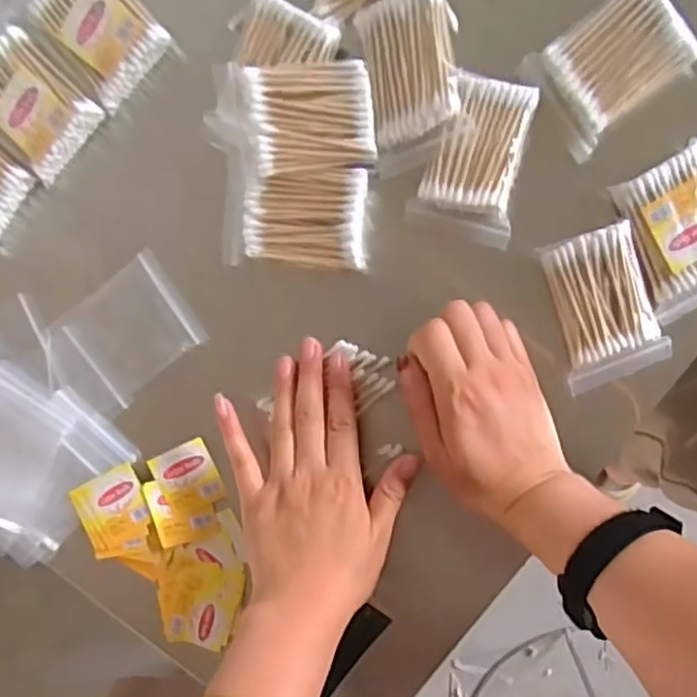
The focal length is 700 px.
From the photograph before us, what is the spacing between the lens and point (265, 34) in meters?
0.48

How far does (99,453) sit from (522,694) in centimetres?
65.5

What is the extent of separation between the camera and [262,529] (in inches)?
16.70

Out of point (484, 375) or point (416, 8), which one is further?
point (416, 8)

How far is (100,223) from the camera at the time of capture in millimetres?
507

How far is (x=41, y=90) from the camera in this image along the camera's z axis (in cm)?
49.8

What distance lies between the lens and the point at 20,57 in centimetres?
50.1

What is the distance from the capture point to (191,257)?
48.7 centimetres

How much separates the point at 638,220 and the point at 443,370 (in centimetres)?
14.9

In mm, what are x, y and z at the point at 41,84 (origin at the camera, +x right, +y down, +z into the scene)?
(-182, -148, 498)

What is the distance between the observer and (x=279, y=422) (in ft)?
1.49

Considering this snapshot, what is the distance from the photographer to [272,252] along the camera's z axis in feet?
1.56

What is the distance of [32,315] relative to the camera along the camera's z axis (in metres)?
0.51

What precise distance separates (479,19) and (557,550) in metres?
0.34

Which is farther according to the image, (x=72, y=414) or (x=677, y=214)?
(x=72, y=414)

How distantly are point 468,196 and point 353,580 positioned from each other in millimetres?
241

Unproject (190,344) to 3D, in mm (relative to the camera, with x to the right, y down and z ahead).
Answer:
(-101, 4, 488)

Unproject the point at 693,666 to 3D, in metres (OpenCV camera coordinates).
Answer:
(0.156, 0.142, 0.278)

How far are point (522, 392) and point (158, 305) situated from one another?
0.24 m

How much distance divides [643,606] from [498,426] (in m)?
0.14
